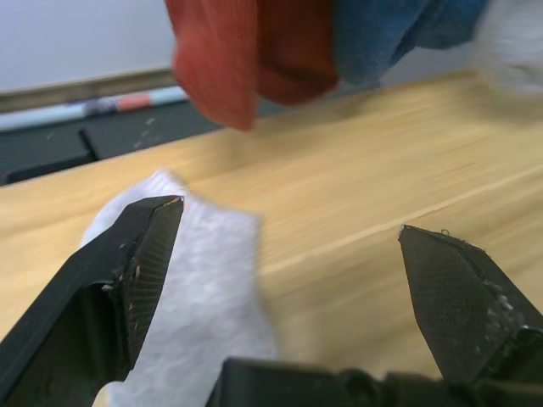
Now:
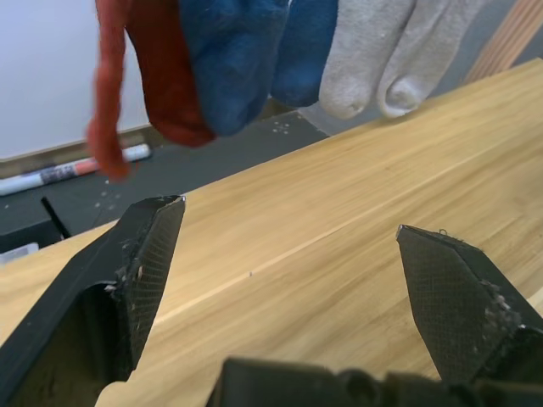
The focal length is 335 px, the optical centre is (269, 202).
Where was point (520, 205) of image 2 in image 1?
out of view
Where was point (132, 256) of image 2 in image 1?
on the gripper
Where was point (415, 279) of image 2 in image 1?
on the gripper
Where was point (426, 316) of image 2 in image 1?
on the gripper
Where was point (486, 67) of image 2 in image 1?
out of view
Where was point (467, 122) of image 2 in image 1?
out of view
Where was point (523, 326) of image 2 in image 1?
on the gripper
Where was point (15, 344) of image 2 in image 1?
on the gripper
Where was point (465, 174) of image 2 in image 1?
out of view
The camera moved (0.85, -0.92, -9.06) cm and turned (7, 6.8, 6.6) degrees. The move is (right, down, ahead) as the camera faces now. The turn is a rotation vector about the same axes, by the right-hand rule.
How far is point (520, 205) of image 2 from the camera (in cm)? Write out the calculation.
Match in image 1: out of view, so can't triangulate
Depth by eye ≈ 30.7 cm
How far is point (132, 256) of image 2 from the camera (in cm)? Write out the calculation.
Match in image 1: it moves with the camera, so can't triangulate
Depth by eye ≈ 6.6 cm
